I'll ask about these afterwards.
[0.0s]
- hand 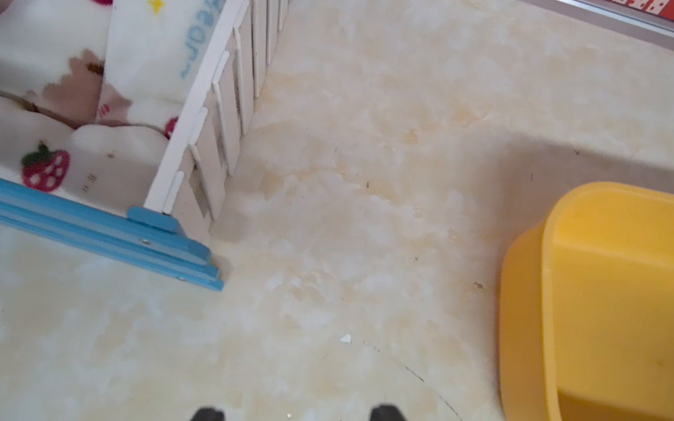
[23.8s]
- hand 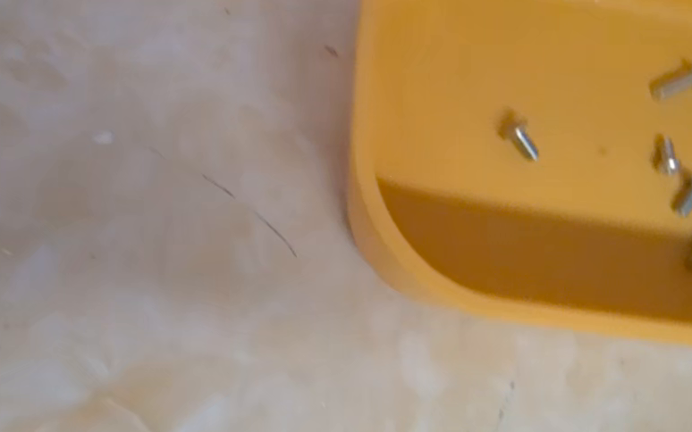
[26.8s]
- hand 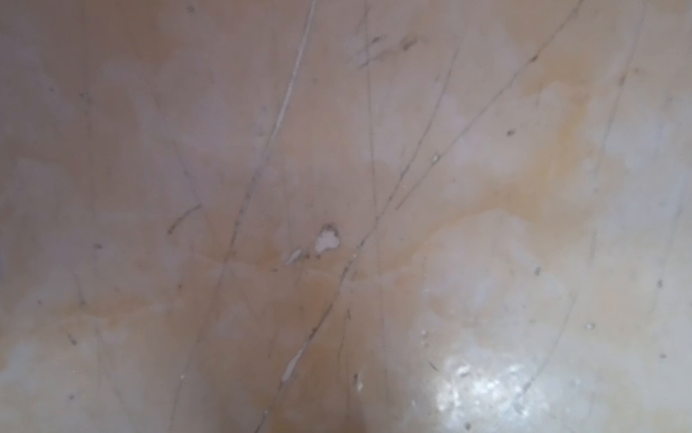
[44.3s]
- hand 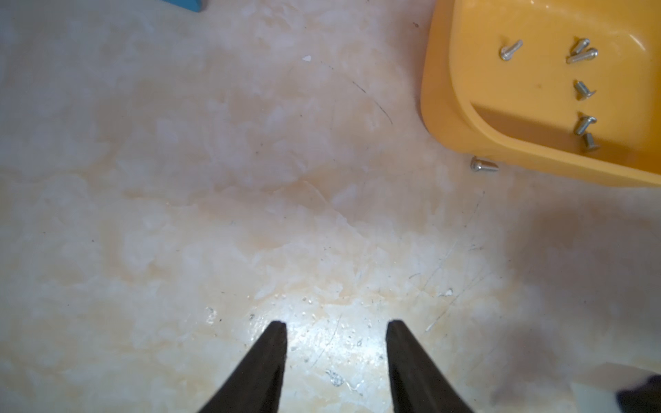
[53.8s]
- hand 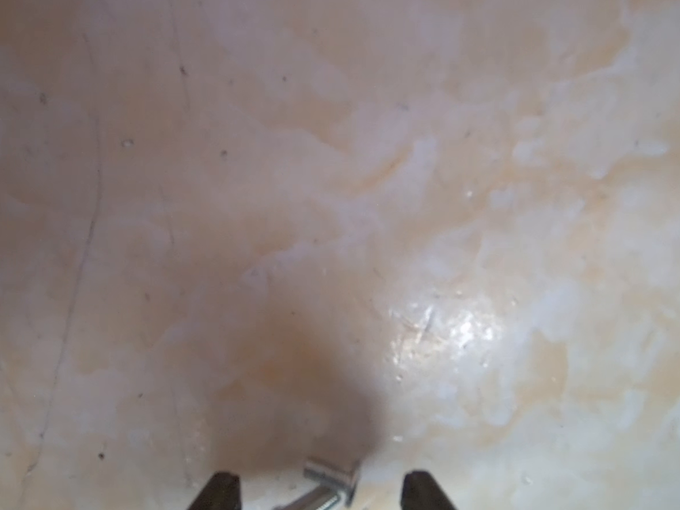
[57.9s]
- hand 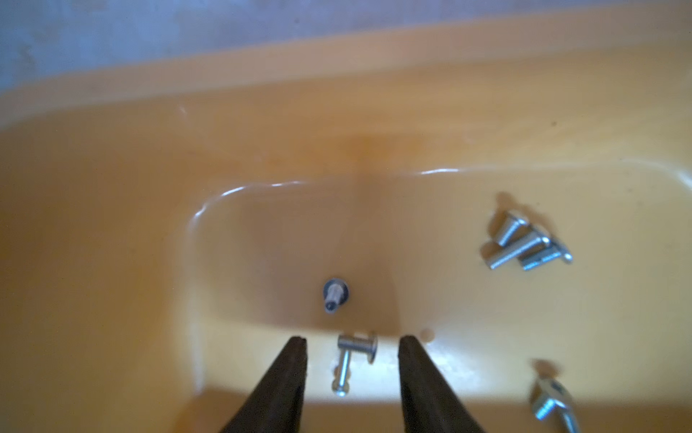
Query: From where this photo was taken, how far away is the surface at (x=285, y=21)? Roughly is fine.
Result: 10 cm
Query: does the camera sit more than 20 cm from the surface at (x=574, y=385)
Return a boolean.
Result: false
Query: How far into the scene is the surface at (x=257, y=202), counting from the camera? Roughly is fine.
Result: 10 cm
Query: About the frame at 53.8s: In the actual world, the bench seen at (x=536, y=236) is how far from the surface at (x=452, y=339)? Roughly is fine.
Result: 3 cm
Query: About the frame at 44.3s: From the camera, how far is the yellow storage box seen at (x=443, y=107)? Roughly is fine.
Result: 16 cm
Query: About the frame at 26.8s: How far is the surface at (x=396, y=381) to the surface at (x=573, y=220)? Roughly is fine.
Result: 6 cm
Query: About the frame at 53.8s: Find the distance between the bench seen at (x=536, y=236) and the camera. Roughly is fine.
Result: 11 cm
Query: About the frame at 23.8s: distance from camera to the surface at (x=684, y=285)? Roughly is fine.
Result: 27 cm
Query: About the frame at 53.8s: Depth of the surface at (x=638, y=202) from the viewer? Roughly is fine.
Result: 11 cm
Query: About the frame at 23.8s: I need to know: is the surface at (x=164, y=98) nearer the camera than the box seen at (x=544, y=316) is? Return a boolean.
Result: false
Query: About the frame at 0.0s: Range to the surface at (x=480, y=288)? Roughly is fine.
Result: 29 cm
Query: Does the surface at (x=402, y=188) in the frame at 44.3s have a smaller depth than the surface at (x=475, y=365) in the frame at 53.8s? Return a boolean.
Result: false
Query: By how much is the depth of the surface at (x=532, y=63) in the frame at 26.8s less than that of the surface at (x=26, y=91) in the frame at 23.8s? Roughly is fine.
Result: 14 cm
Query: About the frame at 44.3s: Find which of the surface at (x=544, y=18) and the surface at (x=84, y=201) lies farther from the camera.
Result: the surface at (x=544, y=18)
